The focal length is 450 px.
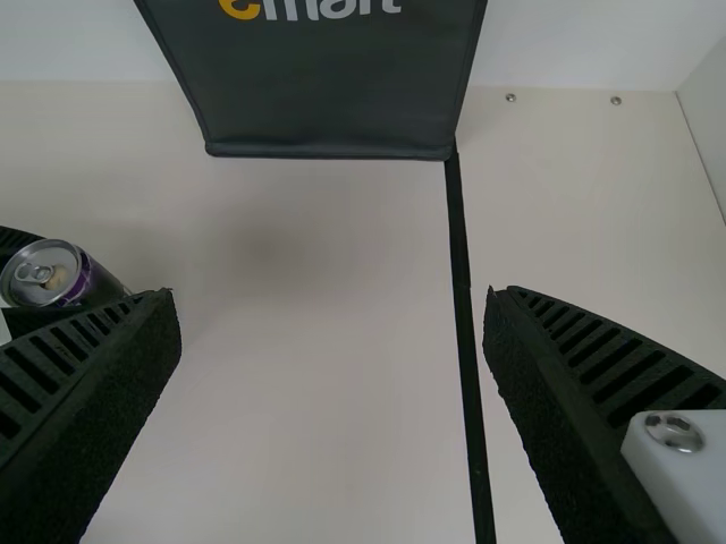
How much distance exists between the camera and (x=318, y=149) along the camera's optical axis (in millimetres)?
527

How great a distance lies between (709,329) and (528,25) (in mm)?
386

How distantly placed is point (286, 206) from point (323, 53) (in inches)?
6.61

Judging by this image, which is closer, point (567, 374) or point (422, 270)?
point (567, 374)

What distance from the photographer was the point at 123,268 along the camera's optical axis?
1.549 feet

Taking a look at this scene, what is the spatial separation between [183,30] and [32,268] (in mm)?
236

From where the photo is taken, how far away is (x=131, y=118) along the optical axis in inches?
22.03

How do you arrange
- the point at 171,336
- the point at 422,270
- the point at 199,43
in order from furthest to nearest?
1. the point at 422,270
2. the point at 199,43
3. the point at 171,336

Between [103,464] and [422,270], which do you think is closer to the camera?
[103,464]

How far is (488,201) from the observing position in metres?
0.512

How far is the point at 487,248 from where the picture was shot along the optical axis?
19.14 inches

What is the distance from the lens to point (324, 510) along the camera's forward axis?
0.378 m

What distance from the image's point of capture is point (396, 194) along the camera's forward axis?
0.515m

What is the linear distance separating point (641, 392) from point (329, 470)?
1.188 feet

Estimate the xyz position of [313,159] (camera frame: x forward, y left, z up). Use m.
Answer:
(0.535, 0.060, 0.135)

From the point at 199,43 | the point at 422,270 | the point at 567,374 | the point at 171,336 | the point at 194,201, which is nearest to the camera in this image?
the point at 567,374

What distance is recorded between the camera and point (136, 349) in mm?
93

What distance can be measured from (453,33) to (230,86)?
22.2cm

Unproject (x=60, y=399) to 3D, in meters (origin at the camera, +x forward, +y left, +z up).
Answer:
(0.073, 0.051, -0.021)

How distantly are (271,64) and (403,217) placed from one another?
20.6cm

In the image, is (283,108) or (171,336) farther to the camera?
(283,108)

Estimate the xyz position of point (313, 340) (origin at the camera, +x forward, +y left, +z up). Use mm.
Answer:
(441, 50, -68)

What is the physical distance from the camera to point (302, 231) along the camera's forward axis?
0.493m
